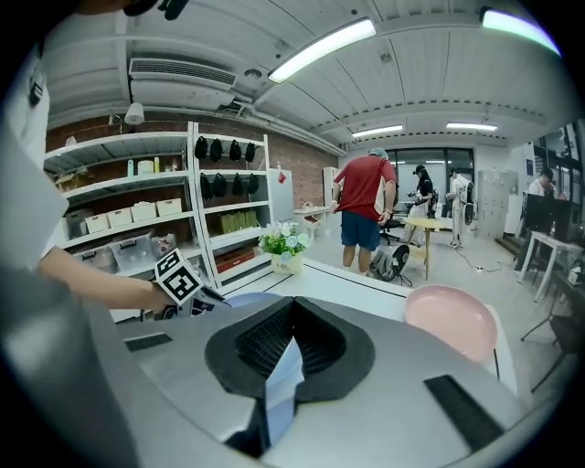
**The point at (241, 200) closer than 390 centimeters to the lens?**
yes

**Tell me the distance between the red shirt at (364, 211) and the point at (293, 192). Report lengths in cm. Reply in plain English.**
The actual distance between the red shirt at (364, 211) and the point at (293, 192) is close to 230.8 centimeters.

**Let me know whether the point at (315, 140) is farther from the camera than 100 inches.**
yes

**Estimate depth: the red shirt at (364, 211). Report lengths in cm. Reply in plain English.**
The z-distance from the camera to the red shirt at (364, 211) is 124.9 centimeters.

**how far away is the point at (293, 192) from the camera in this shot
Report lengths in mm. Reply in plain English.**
From the viewpoint of this photo, the point at (293, 192) is 3330 millimeters away.

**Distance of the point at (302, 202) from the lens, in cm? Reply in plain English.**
The point at (302, 202) is at a depth of 359.2 centimeters.

